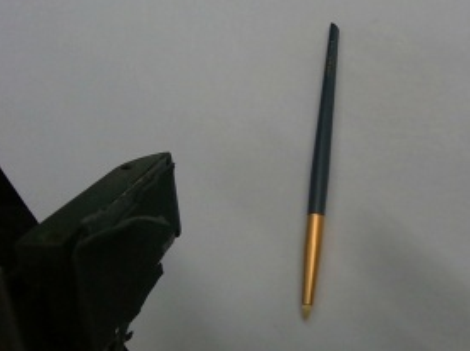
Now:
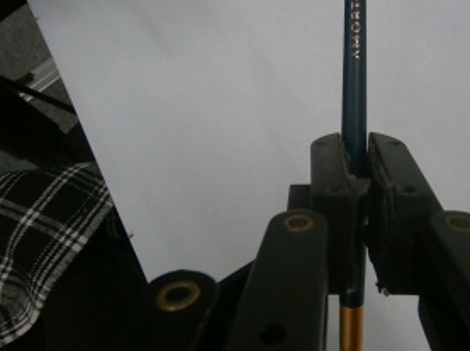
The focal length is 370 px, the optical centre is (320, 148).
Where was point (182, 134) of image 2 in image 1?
[45, 46]
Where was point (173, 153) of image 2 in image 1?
[36, 63]
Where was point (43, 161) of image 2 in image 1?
out of view
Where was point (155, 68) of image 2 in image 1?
[14, 1]
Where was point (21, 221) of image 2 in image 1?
out of view
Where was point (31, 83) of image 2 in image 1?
out of view
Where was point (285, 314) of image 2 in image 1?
on the gripper
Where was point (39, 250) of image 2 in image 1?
out of view
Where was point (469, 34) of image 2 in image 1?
out of view
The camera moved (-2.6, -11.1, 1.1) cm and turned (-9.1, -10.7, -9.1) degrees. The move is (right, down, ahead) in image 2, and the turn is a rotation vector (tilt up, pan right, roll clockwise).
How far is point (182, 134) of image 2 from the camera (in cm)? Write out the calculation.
In image 1: (45, 46)
Lens distortion: small
Without the rotation = (45, 46) rotated by (9.1, 10.7, 9.1) degrees = (149, -41)
Disparity in y = -41 - 134 = -175 px
Pixels from centre = -41 - 148 = -189 px
Depth = (focal length * move down - pixels from centre * move ahead) / disparity = (370 * (-11.1) - (-189) * 1.1) / (-175) = (-4107 - (-207.9)) / (-175) = -3899.1 / (-175) = 22.3 cm
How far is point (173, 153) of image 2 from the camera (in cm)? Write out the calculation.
In image 1: (36, 63)
Lens distortion: small
Without the rotation = (36, 63) rotated by (9.1, 10.7, 9.1) degrees = (141, -25)
Disparity in y = -25 - 153 = -178 px
Pixels from centre = -25 - 148 = -173 px
Depth = (focal length * move down - pixels from centre * move ahead) / disparity = (370 * (-11.1) - (-173) * 1.1) / (-178) = (-4107 - (-190.3)) / (-178) = -3916.7 / (-178) = 22.0 cm
